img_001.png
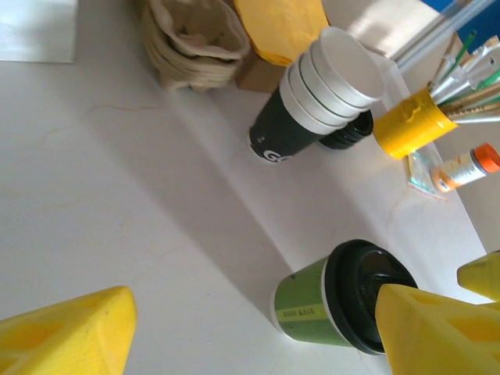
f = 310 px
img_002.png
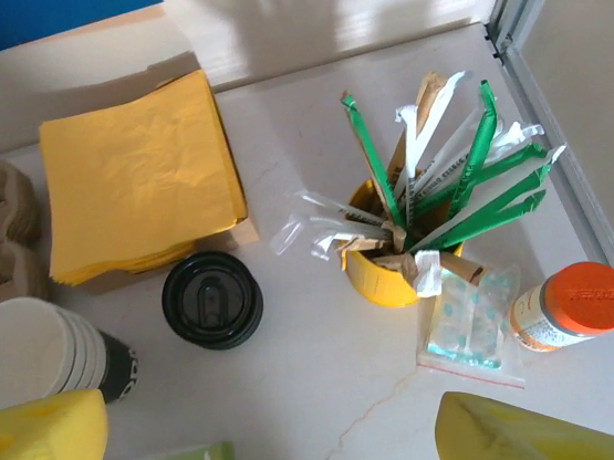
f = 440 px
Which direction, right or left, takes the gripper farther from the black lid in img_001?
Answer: Left
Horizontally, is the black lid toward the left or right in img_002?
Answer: Left
